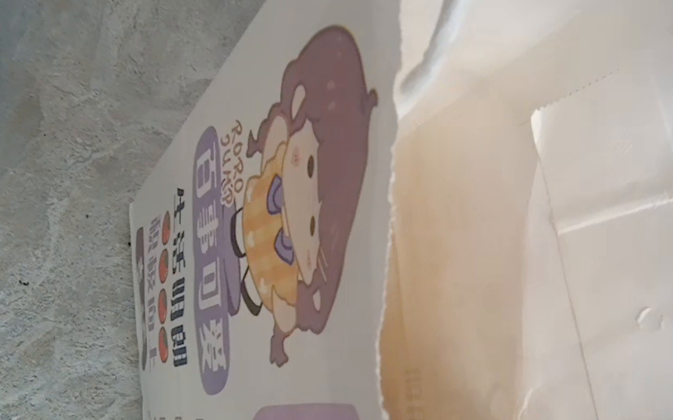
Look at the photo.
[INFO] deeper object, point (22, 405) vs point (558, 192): point (22, 405)
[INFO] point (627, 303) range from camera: 20.6 centimeters
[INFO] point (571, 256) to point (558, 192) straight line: 2.8 centimeters
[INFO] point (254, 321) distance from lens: 15.9 centimeters
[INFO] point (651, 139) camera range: 21.1 centimeters
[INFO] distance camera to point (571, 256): 23.1 centimeters
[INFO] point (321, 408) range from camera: 11.9 centimeters
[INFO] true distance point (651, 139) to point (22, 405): 32.5 centimeters
